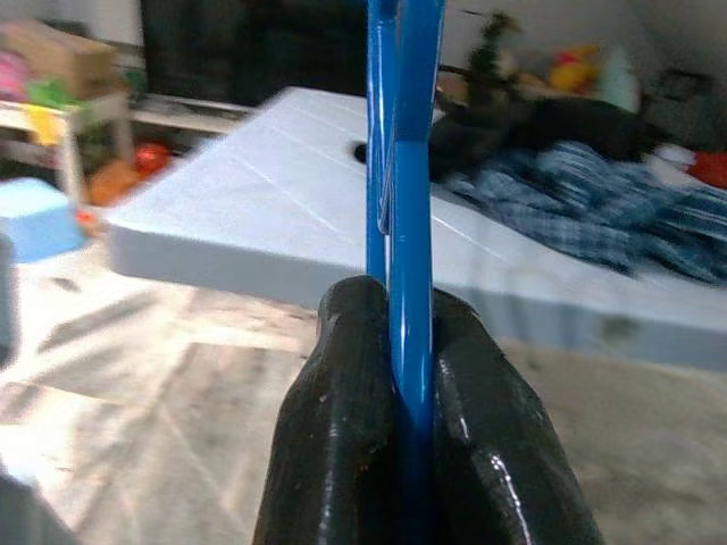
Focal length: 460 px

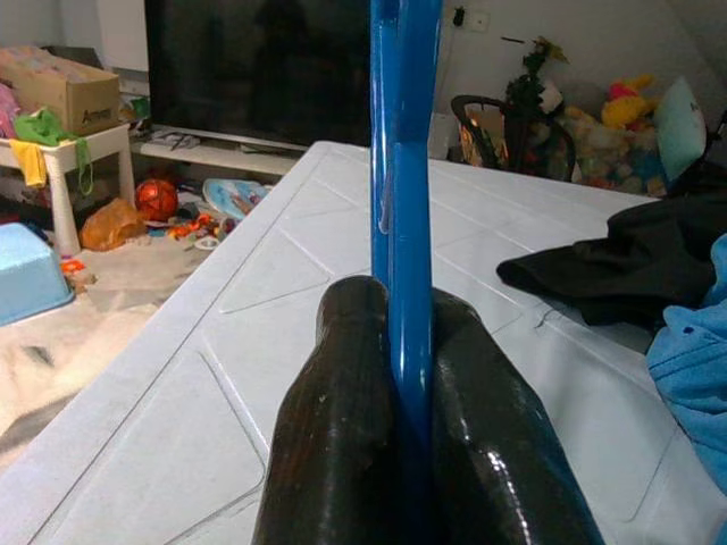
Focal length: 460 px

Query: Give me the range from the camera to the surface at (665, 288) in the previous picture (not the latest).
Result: ~39.7 centimeters.
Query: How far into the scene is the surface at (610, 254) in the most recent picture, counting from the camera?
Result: ~39.7 centimeters.
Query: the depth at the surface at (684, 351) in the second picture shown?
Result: ~25.5 centimeters.
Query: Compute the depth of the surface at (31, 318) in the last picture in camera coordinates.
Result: ~135.1 centimeters.
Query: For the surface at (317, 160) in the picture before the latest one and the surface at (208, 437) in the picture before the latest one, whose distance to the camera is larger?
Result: The surface at (208, 437) in the picture before the latest one.
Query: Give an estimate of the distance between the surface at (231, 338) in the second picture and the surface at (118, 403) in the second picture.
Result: ~6.8 centimeters.
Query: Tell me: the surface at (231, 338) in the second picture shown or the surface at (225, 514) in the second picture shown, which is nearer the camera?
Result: The surface at (225, 514) in the second picture shown.
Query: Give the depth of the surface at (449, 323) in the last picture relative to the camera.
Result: ~7.4 centimeters.
